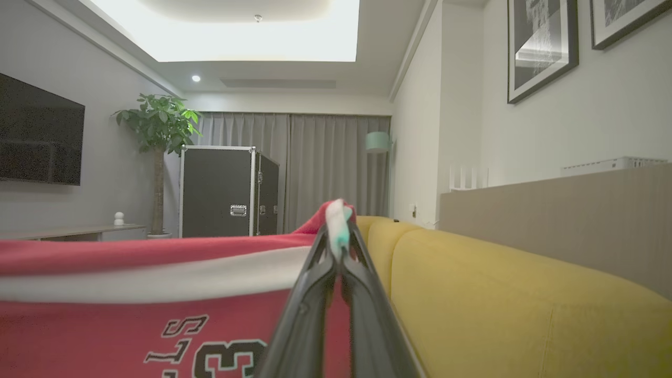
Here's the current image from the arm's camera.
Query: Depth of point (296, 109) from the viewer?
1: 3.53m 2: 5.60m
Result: 1
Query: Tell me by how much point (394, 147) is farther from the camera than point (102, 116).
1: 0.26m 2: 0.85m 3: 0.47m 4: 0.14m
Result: 2
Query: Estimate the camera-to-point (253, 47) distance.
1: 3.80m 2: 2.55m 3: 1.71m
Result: 2
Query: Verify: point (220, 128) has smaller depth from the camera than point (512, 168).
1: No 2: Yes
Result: 1
